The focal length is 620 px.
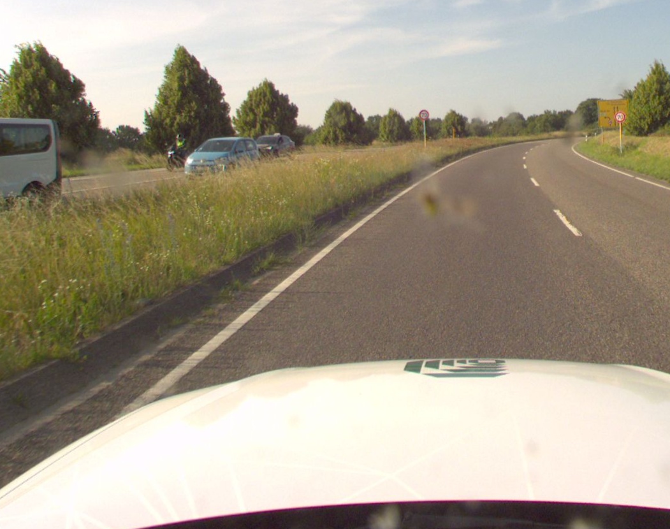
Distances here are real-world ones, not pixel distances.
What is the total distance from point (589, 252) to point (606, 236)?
139 cm

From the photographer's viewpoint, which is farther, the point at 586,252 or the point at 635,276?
the point at 586,252

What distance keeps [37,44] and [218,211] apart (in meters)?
36.5

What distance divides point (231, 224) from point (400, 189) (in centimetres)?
992

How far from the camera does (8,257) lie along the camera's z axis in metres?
5.54

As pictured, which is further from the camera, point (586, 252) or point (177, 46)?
point (177, 46)

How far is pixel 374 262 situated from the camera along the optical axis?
7.69m

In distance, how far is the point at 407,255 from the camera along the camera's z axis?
8017mm

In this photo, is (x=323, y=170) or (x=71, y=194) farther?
(x=323, y=170)

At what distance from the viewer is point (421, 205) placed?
43.7 feet

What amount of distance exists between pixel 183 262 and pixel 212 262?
1.86ft

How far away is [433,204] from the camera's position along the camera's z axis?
44.2ft

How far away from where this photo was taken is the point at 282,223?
917 centimetres

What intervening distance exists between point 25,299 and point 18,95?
124ft

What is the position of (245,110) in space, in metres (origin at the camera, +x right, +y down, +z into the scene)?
(-9.63, -16.63, 68.76)

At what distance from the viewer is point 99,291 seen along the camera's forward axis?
18.0 ft

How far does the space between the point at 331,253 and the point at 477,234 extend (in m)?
2.45

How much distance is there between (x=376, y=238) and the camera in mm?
9384

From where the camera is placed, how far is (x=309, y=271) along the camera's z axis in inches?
289

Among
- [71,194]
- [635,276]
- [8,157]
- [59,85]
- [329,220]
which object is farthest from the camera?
[59,85]

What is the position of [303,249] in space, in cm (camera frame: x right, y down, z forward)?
(-38, -21, 864)

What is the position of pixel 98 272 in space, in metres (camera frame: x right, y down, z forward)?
(-1.98, 0.02, 5.93)

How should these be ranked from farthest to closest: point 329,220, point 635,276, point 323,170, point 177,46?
point 177,46, point 323,170, point 329,220, point 635,276
